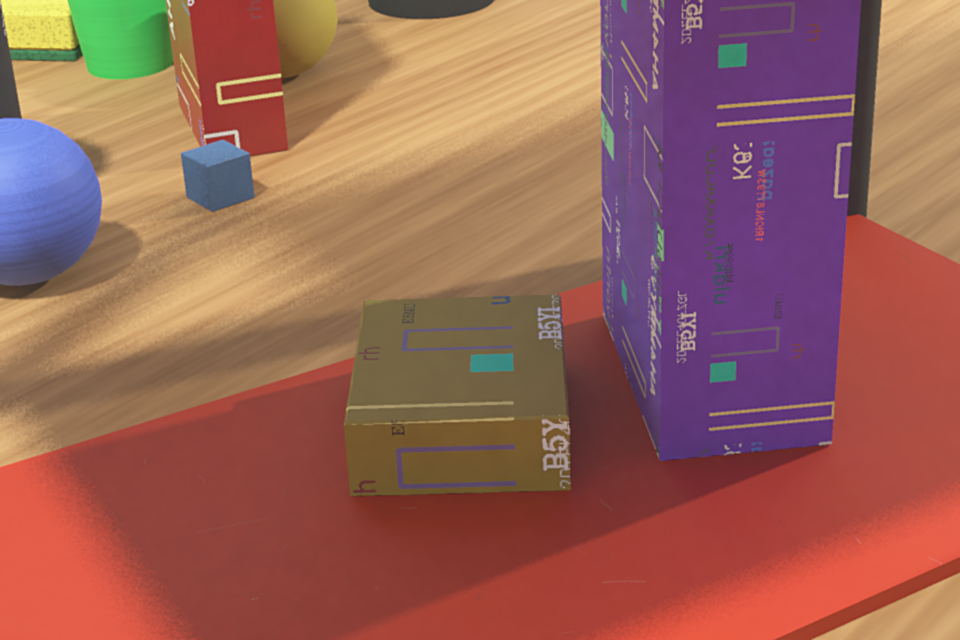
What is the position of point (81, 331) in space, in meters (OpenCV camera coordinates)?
(-0.153, 0.004, 0.647)

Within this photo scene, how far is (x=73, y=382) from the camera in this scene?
2.008 feet

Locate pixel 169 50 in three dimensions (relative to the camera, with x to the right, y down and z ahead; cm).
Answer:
(-16.8, -14.6, 91.3)

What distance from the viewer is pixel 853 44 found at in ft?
1.573

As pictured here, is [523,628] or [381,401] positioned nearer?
[523,628]

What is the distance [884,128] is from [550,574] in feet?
1.276

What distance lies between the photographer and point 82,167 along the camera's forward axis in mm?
666

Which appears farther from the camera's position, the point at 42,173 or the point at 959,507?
the point at 42,173

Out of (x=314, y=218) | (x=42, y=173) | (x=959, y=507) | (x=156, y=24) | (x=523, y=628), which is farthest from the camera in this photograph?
(x=156, y=24)

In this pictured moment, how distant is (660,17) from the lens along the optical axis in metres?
0.474

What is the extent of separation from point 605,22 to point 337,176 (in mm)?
236

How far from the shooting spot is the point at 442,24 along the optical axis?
3.162 feet

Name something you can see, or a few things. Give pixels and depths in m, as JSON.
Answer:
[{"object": "block", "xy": [217, 175], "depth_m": 0.737}]

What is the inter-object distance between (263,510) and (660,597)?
129 millimetres

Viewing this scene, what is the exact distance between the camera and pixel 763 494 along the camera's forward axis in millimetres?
519

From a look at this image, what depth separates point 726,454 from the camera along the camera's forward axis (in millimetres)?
540

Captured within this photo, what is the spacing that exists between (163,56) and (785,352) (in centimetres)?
49.2

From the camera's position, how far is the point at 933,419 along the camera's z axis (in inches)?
21.81
